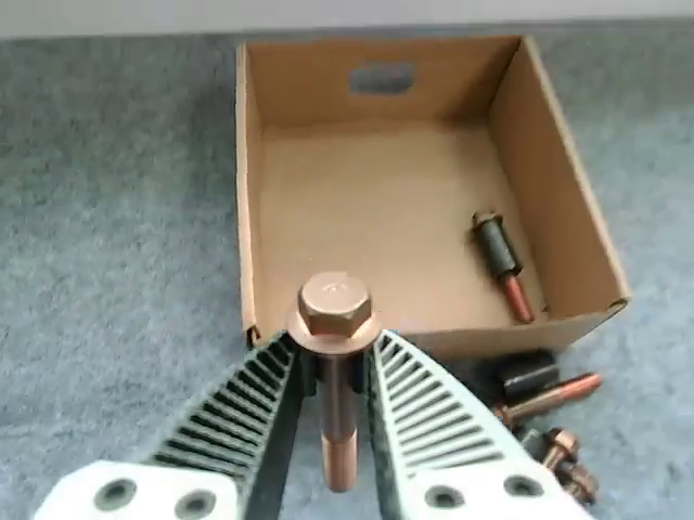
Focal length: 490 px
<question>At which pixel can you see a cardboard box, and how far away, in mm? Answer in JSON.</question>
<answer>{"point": [246, 196], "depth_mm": 249}</answer>
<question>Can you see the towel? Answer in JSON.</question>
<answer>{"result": false}</answer>
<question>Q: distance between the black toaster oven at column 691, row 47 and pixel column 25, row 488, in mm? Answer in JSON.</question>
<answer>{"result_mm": null}</answer>
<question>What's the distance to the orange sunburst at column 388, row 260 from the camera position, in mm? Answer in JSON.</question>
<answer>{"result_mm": null}</answer>
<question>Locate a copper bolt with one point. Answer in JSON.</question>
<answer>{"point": [334, 308]}</answer>
